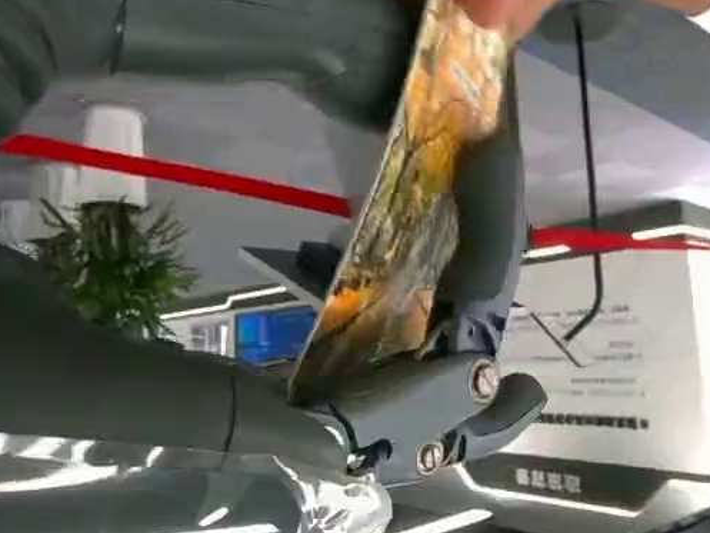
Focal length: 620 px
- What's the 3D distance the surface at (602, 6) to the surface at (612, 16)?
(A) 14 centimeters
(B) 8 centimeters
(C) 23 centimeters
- B
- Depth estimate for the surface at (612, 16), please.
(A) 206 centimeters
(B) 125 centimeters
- A
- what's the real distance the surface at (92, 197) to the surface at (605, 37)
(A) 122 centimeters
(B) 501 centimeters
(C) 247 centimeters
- C
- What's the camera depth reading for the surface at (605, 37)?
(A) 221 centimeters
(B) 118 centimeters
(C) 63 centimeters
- A
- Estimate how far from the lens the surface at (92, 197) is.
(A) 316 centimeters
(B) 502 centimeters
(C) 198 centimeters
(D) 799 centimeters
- A
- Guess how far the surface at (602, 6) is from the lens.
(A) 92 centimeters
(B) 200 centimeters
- B
